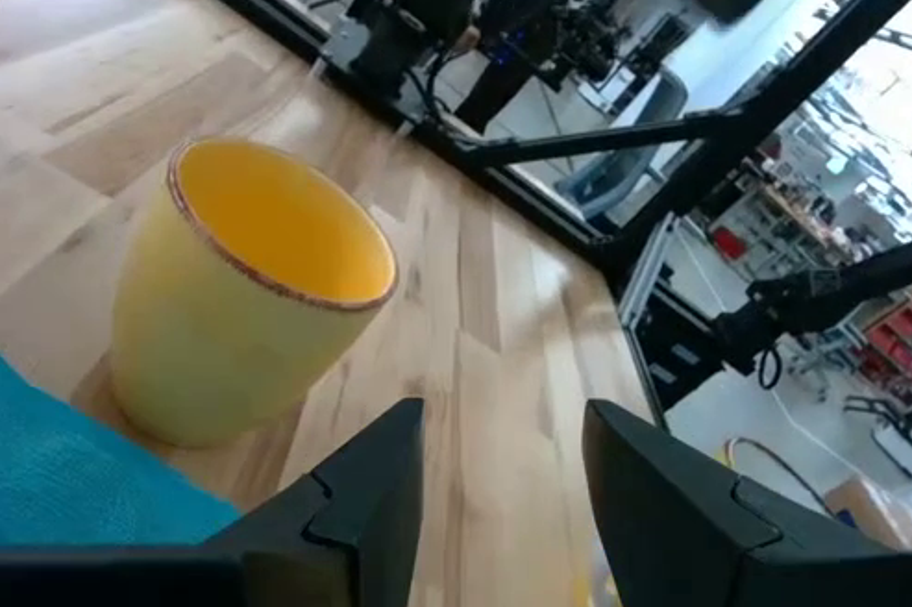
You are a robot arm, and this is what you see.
Would the mug go between two walls 40 mm apart? (Y/N)
N
What is the length of the mug at its widest or tallest, whichever is longer?
around 123 mm
How far into the scene is the mug, counting from the camera?
around 195 mm
